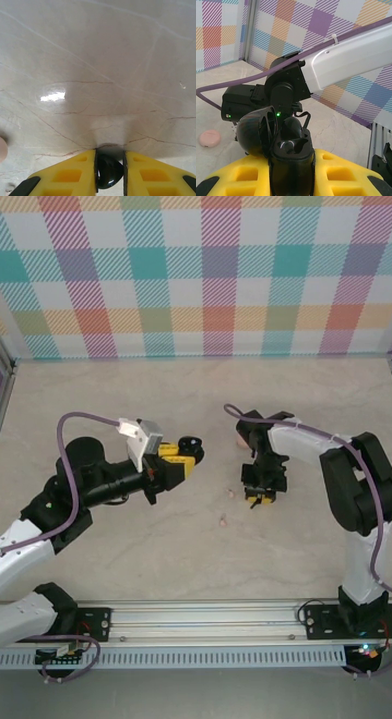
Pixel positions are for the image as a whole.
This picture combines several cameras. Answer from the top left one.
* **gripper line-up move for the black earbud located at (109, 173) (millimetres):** left 1, down 2
